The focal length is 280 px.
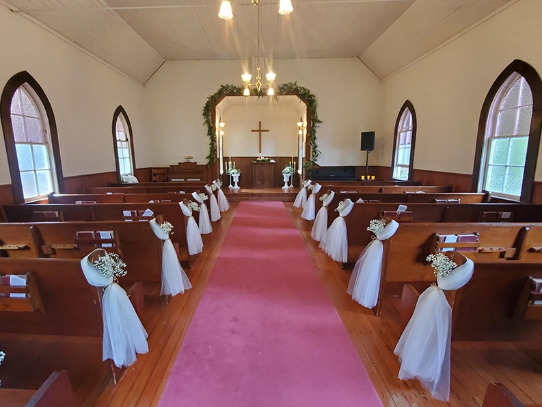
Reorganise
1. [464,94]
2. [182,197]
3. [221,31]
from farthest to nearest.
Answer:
[221,31] → [464,94] → [182,197]

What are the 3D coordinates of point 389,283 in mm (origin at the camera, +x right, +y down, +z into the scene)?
(1254, 853, 3072)

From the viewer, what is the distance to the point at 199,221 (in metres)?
4.60

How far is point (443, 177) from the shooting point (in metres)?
5.80

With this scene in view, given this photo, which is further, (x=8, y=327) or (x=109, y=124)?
(x=109, y=124)

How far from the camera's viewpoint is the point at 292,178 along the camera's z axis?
11.1 m

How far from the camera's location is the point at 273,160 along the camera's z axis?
444 inches

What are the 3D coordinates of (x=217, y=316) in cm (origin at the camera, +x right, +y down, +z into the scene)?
(-51, 105, 258)

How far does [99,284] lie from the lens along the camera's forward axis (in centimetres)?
162

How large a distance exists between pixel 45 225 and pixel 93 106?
4.34 m

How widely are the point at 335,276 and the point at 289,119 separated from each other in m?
9.00

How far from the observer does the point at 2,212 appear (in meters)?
3.47

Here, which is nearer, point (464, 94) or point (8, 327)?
point (8, 327)

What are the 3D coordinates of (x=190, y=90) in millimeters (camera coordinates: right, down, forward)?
(-2520, -3496, 8433)

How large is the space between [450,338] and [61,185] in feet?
18.8

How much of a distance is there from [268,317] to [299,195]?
4.69 meters

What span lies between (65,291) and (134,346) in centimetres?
61

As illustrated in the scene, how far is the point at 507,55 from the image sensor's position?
14.0 feet

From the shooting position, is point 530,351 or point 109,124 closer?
point 530,351

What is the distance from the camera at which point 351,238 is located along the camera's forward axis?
3.71m

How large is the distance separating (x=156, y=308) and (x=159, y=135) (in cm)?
719

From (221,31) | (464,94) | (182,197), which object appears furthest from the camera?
(221,31)

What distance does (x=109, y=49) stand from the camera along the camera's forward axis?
5827 millimetres
